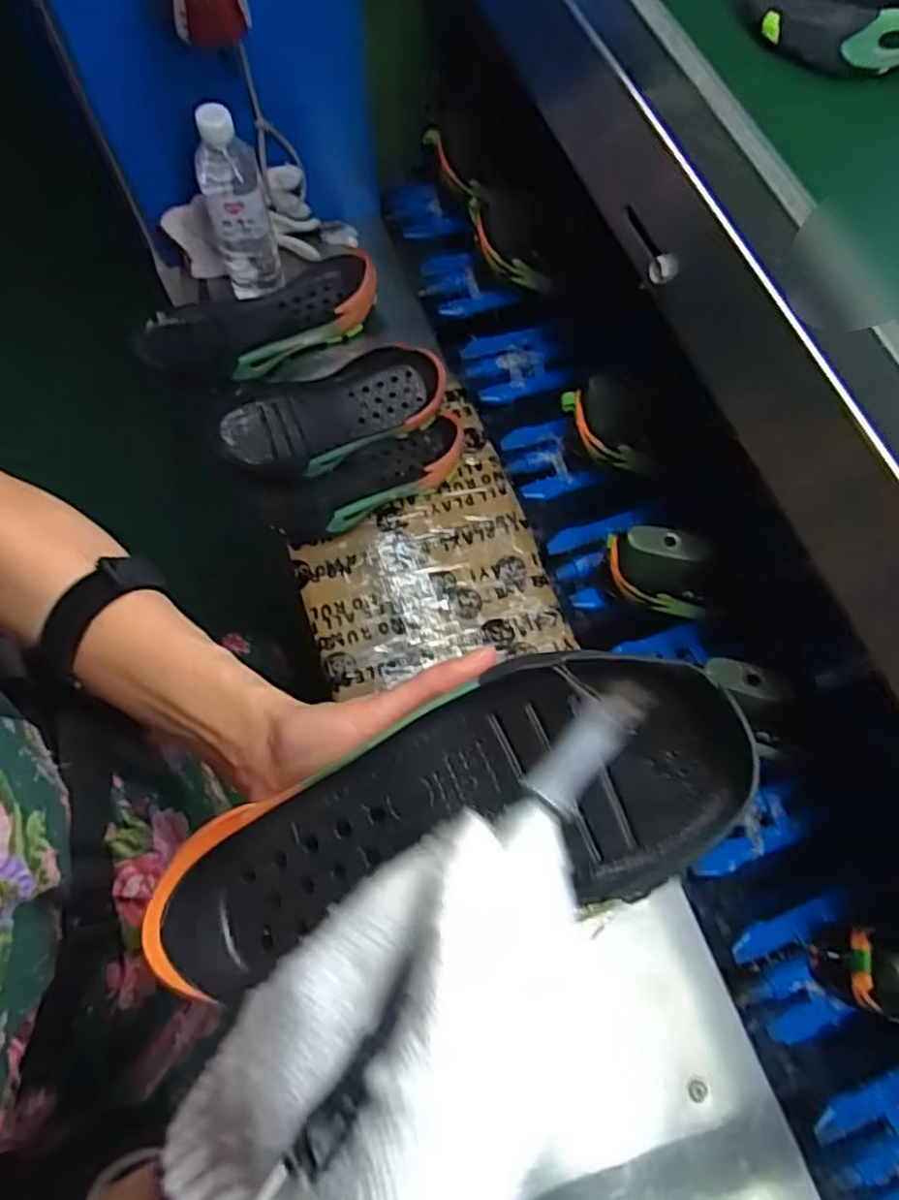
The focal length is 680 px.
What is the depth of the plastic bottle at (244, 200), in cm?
73.0
